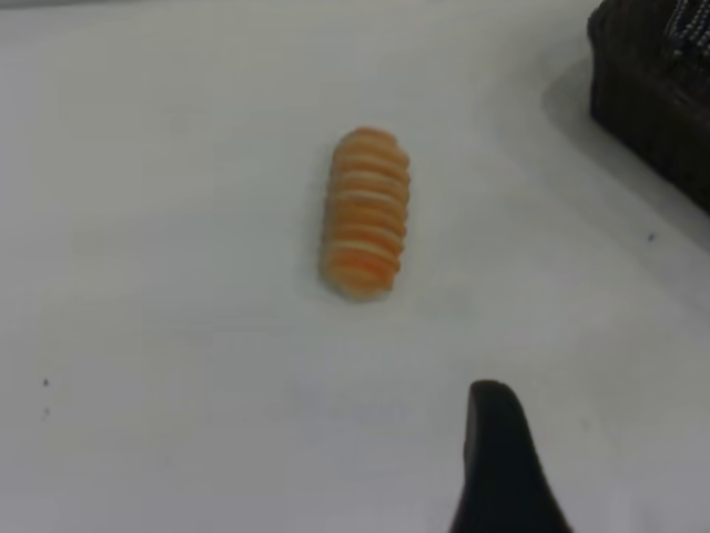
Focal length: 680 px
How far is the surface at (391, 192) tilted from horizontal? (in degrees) 26°
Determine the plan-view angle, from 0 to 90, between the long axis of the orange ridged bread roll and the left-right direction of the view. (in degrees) 85°
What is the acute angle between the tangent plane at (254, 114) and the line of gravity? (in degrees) 90°
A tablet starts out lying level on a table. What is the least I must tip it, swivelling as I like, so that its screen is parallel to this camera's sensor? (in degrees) 30°
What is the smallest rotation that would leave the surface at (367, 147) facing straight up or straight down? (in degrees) 7°
